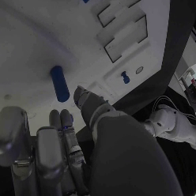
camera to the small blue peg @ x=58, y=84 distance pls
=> Close to 4.7 in.
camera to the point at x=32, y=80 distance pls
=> Close to 5.0 in.
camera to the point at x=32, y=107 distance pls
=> Close to 6.5 in.
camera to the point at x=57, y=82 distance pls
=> Close to 4.8 in.
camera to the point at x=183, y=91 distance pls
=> Close to 48.2 in.
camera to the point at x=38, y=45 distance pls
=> Close to 4.0 in.
